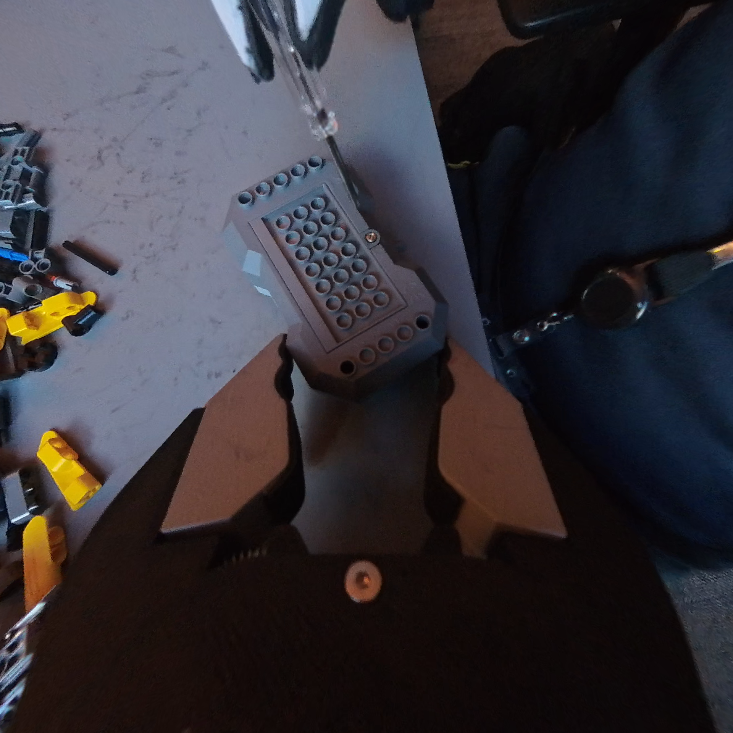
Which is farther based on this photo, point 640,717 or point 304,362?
point 304,362

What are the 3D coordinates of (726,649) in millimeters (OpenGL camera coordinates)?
(810, -637, -692)

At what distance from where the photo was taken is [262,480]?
0.070m

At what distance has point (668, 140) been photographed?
5.11 inches

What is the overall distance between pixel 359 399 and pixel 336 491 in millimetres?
50

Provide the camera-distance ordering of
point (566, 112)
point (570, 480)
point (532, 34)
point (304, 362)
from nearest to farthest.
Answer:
point (570, 480)
point (304, 362)
point (532, 34)
point (566, 112)

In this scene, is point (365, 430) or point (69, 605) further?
point (365, 430)

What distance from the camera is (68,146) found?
0.176 metres

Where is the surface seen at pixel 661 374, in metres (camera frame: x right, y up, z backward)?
(0.137, -0.004, -0.143)

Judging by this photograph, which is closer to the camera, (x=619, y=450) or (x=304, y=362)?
(x=304, y=362)

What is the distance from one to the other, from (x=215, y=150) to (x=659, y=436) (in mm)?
281

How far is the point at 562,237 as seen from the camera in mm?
170

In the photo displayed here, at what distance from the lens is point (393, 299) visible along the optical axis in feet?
0.387

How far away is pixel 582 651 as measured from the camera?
43 millimetres

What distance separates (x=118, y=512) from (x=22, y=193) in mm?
204

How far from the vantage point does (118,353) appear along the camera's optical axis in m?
0.153

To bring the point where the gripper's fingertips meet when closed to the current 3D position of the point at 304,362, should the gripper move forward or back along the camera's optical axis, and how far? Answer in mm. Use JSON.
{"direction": "back", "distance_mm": 35}

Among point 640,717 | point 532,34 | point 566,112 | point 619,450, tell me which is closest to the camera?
point 640,717

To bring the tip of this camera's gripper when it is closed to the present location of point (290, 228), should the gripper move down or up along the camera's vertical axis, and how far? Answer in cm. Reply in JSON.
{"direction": "up", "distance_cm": 4.0}

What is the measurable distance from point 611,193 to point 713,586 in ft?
3.551

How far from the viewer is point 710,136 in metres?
0.120

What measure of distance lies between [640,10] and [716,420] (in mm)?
322

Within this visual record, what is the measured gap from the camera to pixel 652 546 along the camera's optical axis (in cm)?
21.4

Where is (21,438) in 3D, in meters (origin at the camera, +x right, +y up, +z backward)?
(-0.163, -0.034, -0.145)

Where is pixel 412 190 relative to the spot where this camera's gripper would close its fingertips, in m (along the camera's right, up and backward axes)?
(0.025, 0.082, -0.018)

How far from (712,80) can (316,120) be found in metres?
0.159

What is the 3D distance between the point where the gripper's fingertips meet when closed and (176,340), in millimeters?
95
